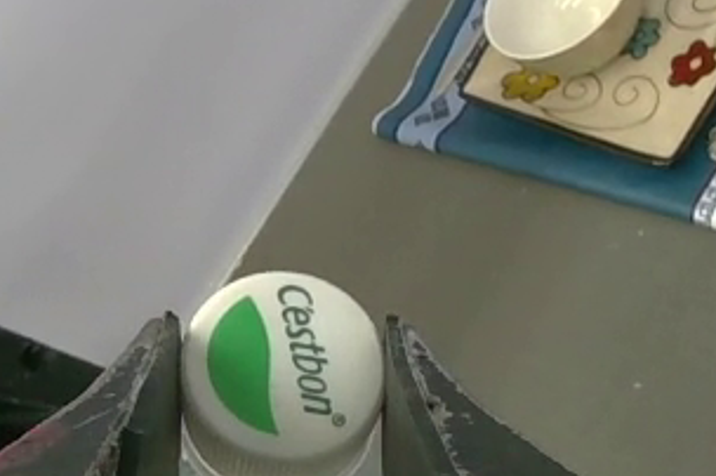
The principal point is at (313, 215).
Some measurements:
Assuming the axes x right, y down, z forward, what is the location of the green label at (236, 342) in centimeters relative to the camera?
(-1.1, 1.9, 13.8)
